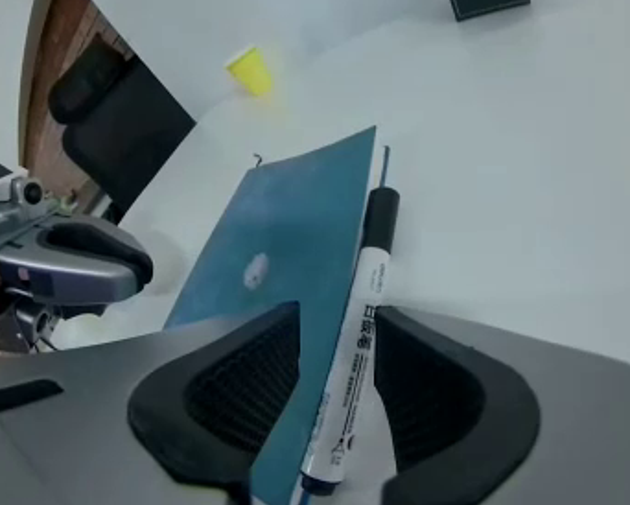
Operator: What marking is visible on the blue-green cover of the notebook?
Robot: A small, pale oval mark
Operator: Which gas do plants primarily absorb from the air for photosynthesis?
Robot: Plants primarily absorb carbon dioxide for photosynthesis.
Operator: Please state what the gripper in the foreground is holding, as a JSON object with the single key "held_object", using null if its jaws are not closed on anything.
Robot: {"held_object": null}
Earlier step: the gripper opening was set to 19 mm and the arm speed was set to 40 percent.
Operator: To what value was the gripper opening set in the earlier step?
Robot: 19 mm
Operator: What distance separates the pen at <371, 249> from pixel <507, 61>? In mm, please. Roughly is fine. Say it as you would aloud.
Robot: One hundred ninety-two millimetres
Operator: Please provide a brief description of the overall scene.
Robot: A robotic gripper with black fingertips is positioned over a white table on which a blue-green notebook and a white marker with a black cap lie side by side. A small yellow cup stands farther away on the table. A black chair and part of another robotic device are visible on the left.
